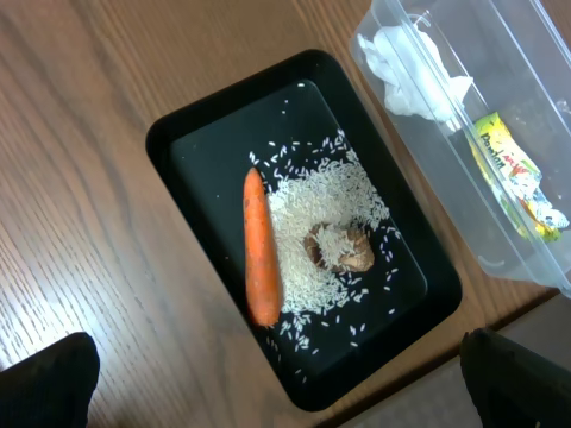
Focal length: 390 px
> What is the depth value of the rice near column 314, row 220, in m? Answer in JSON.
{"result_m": 0.364}
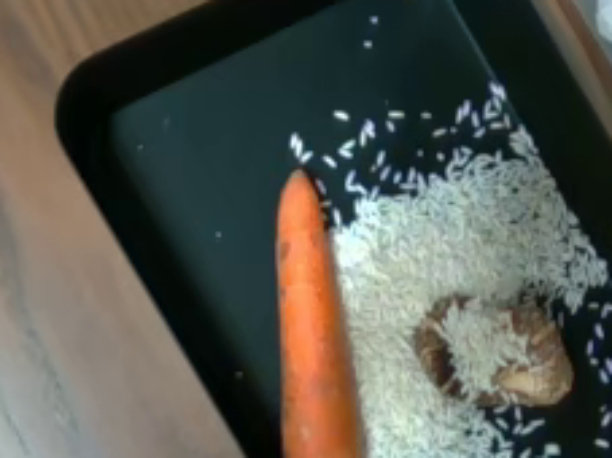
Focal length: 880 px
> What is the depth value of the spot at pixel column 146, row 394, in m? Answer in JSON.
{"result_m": 0.339}
